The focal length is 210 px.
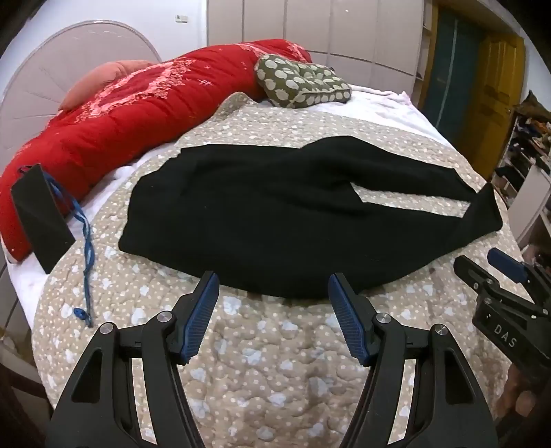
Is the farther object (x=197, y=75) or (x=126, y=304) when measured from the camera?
(x=197, y=75)

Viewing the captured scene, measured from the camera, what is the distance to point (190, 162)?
278mm

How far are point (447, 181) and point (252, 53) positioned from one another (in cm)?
69.4

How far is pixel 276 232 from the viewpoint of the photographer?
0.692ft

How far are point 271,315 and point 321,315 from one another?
0.137ft

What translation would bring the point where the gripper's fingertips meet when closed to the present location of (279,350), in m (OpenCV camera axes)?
(0.005, 0.060, 0.011)

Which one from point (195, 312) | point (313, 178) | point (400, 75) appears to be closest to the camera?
point (195, 312)

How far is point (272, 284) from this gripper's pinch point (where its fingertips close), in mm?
41

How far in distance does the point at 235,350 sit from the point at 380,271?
0.479 feet

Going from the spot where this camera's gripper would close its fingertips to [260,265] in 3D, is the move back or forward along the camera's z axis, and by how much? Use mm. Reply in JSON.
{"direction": "forward", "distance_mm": 48}

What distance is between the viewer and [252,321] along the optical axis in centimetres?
15.8

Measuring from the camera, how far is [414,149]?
1.370 ft

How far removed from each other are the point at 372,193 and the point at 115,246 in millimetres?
352

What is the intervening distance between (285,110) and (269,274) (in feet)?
1.62

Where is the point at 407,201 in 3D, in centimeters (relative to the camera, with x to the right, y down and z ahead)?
(20.6, -3.7, 27.6)

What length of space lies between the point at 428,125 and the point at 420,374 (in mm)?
987

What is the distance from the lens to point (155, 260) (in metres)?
0.18

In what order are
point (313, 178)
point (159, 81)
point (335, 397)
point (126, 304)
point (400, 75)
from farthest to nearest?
1. point (400, 75)
2. point (159, 81)
3. point (313, 178)
4. point (126, 304)
5. point (335, 397)

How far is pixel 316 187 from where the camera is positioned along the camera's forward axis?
26.0cm

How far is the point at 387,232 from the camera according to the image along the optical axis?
0.22 m

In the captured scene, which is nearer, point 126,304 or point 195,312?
point 195,312

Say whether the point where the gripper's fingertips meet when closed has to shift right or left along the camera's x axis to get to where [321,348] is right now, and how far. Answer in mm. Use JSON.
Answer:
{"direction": "right", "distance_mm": 38}

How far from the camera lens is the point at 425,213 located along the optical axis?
9.26 inches

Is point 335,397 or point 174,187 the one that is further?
point 174,187

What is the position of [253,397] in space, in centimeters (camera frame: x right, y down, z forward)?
(-1.3, 12.3, 11.5)

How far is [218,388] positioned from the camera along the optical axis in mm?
117

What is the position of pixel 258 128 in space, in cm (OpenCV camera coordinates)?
(-3.3, -21.5, 43.6)
